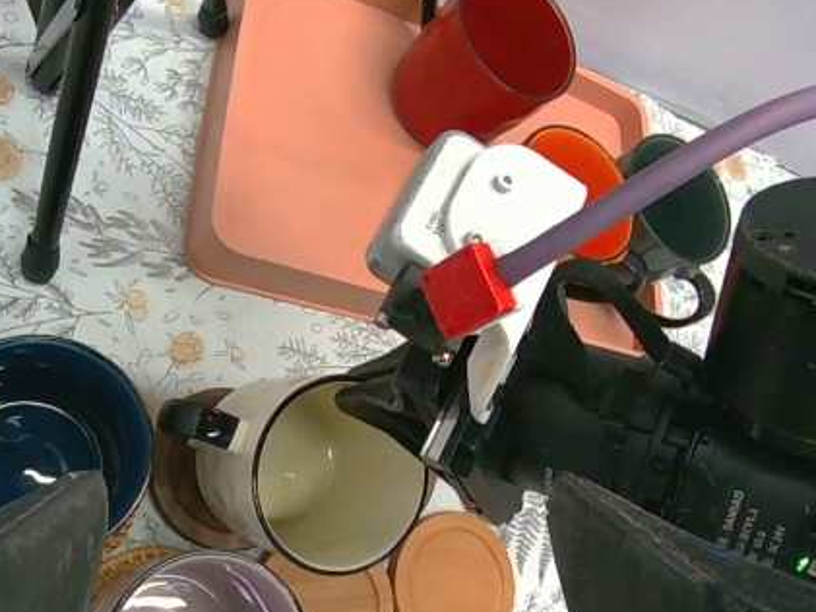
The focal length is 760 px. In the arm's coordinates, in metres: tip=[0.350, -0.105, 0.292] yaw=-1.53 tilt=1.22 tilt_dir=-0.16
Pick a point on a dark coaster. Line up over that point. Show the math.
Dark coaster: at (181, 504)
Where the gripper would land: (79, 570)
Error right in the image ≈ 0.047 m
Error up in the image ≈ 0.035 m
Image right, in the arm's axes = (cos(yaw), sin(yaw)) = (cos(-1.53), sin(-1.53)) = (0.041, -0.999)
Image up, in the arm's axes = (-sin(yaw), cos(yaw)) = (0.999, 0.041)
Move = error right × image right + error up × image up = 0.047 × (0.041, -0.999) + 0.035 × (0.999, 0.041) = (0.037, -0.046) m
New position = tip + move = (0.350, -0.105) + (0.037, -0.046) = (0.387, -0.151) m
Distance to move = √(0.037² + (-0.046)²) = 0.059 m
Lined up to begin with (within 0.02 m)? 0.059 ≥ 0.02, so no
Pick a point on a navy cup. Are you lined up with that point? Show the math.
Navy cup: at (37, 407)
Where the gripper would land: (79, 570)
Error right in the image ≈ -0.031 m
Error up in the image ≈ 0.073 m
Image right, in the arm's axes = (cos(yaw), sin(yaw)) = (cos(-1.53), sin(-1.53)) = (0.041, -0.999)
Image up, in the arm's axes = (-sin(yaw), cos(yaw)) = (0.999, 0.041)
Move = error right × image right + error up × image up = -0.031 × (0.041, -0.999) + 0.073 × (0.999, 0.041) = (0.072, 0.034) m
New position = tip + move = (0.350, -0.105) + (0.072, 0.034) = (0.422, -0.071) m
Distance to move = √(0.072² + 0.034²) = 0.080 m
Lined up (within 0.02 m)? 0.080 ≥ 0.02, so no
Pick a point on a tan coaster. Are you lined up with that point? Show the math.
Tan coaster: at (452, 566)
Where the gripper would land: (79, 570)
Error right in the image ≈ 0.220 m
Error up in the image ≈ 0.010 m
Image right, in the arm's axes = (cos(yaw), sin(yaw)) = (cos(-1.53), sin(-1.53)) = (0.041, -0.999)
Image up, in the arm's axes = (-sin(yaw), cos(yaw)) = (0.999, 0.041)
Move = error right × image right + error up × image up = 0.220 × (0.041, -0.999) + 0.010 × (0.999, 0.041) = (0.019, -0.219) m
New position = tip + move = (0.350, -0.105) + (0.019, -0.219) = (0.369, -0.324) m
Distance to move = √(0.019² + (-0.219)²) = 0.220 m
Lined up (within 0.02 m)? 0.220 ≥ 0.02, so no
